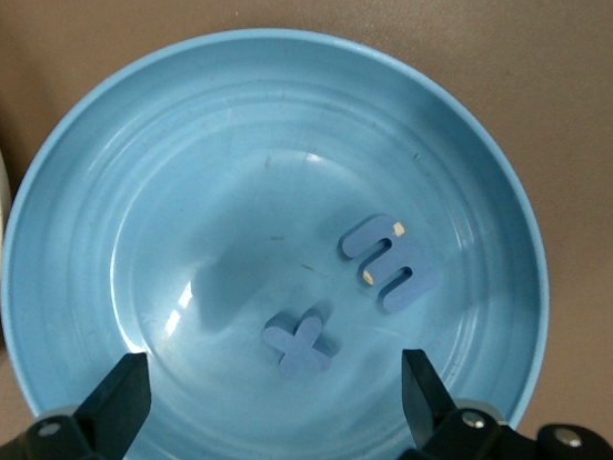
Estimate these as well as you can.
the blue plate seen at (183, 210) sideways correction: 3.8 centimetres left
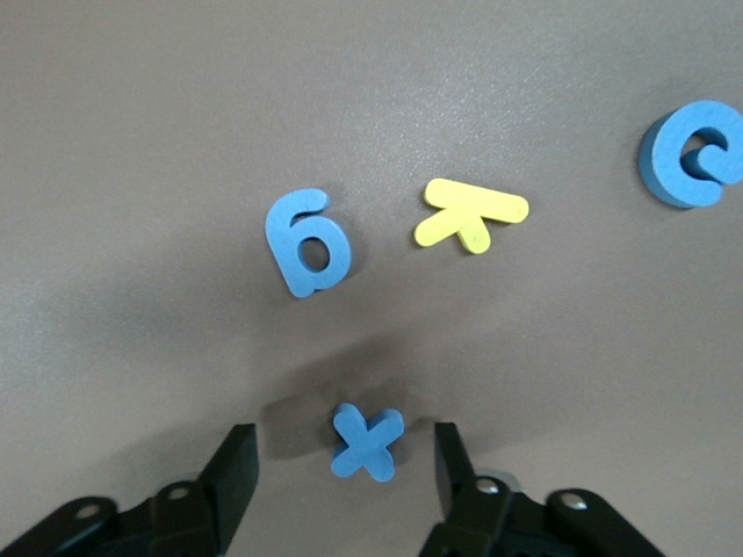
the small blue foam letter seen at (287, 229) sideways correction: 1.7 centimetres left
